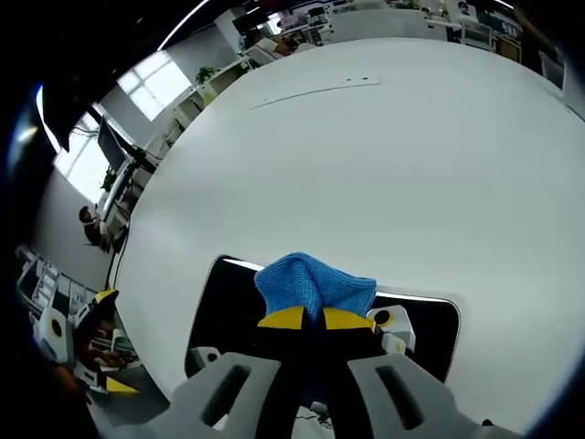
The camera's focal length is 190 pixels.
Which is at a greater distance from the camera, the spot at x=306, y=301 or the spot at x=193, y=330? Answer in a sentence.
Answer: The spot at x=193, y=330, it's more distant.
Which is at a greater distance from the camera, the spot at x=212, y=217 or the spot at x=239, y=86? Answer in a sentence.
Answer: The spot at x=239, y=86, it's more distant.
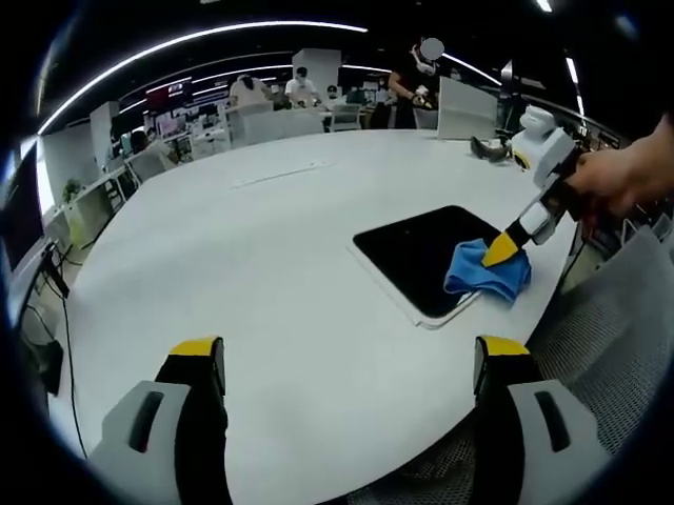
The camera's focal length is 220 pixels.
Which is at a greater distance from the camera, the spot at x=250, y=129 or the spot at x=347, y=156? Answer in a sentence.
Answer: The spot at x=250, y=129, it's more distant.
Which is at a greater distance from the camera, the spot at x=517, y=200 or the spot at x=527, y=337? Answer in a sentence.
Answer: The spot at x=517, y=200, it's more distant.
